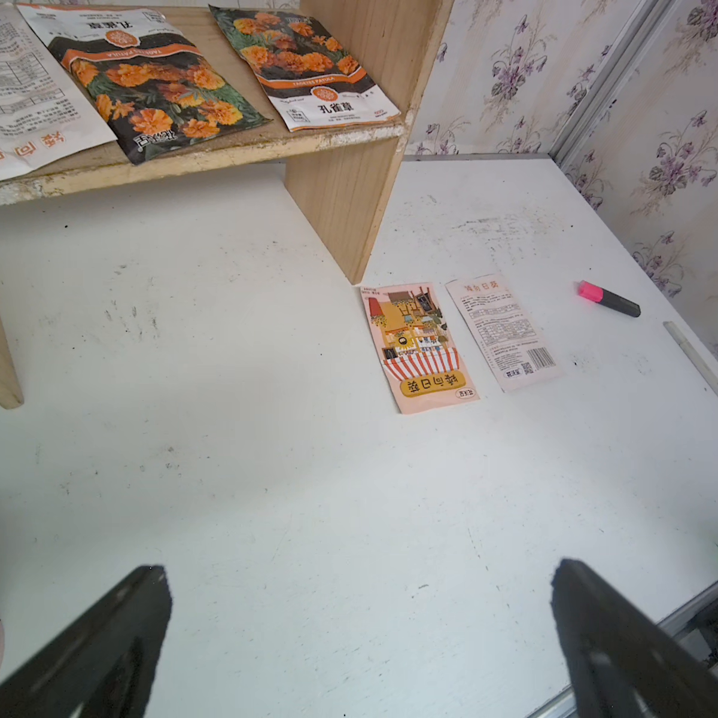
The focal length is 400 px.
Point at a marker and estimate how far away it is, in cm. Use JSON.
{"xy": [598, 295], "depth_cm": 64.1}
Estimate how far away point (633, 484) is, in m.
0.49
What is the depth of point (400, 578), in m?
0.38
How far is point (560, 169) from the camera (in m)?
0.84
